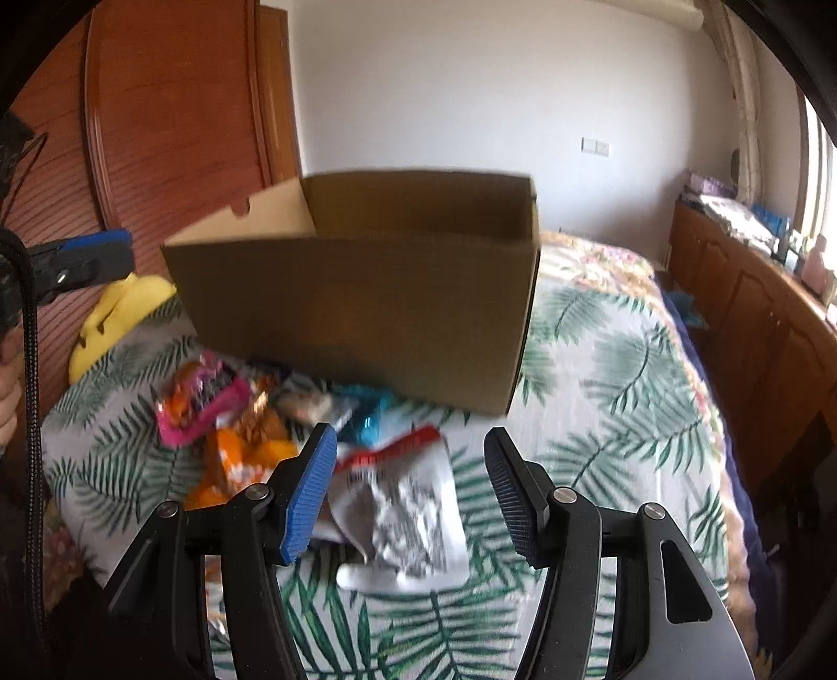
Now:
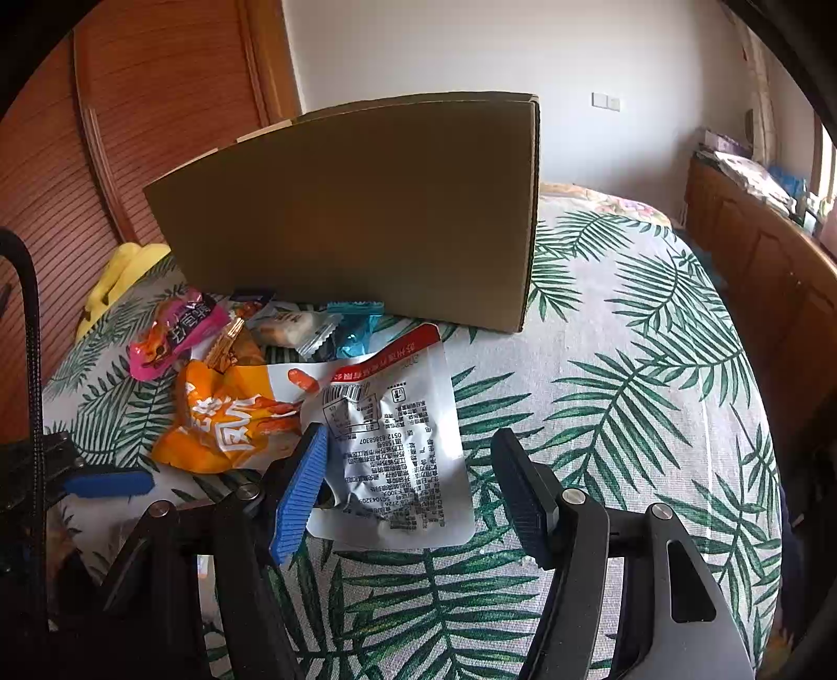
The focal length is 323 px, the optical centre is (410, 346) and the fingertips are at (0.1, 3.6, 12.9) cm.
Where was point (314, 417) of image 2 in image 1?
[344, 494]
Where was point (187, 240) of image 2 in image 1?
[203, 305]
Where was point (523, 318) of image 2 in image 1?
[509, 407]
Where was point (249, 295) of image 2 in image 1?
[266, 365]
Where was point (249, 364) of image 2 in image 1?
[278, 440]
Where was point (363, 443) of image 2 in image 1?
[387, 517]
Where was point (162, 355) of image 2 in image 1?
[188, 420]
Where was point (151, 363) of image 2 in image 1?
[178, 427]
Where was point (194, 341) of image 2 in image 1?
[219, 409]
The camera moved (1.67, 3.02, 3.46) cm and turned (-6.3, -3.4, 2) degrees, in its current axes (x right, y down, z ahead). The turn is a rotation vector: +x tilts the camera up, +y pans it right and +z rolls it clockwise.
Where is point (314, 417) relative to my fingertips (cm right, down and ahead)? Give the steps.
Match in image 1: (344, 494)
Lens distortion: small
With the camera's turn undone = (344, 494) rotated by (6.3, 3.4, -2) degrees = (370, 453)
Shift in x = 370 - 314 = 56 px
Pixels from centre = 370 - 410 = -40 px
Depth = (focal length * move right - pixels from centre * move ahead) / shift = (323 * 1.67 - (-40) * 3.46) / 56 = (539.41 - (-138.4)) / 56 = 677.81 / 56 = 12.1 cm
Right of the camera: about -3.8 cm
Down from the camera: about 2.8 cm
From the fingertips = (right, down, depth) - fingertips = (-3.8, 2.8, 12.1) - (0.1, 3.6, 12.9) = (-3.9, -0.8, -0.8) cm
Is that point where the fingertips would close? maybe
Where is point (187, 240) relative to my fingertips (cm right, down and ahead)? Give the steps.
Match in image 1: (203, 305)
Lens distortion: too large to triangulate
Estimated depth: about 21.1 cm
Right of the camera: about -18.6 cm
Down from the camera: about -8.8 cm
From the fingertips = (right, down, depth) - fingertips = (-18.6, -8.8, 21.1) - (0.1, 3.6, 12.9) = (-18.7, -12.4, 8.2) cm
Is that point where the fingertips would close? no
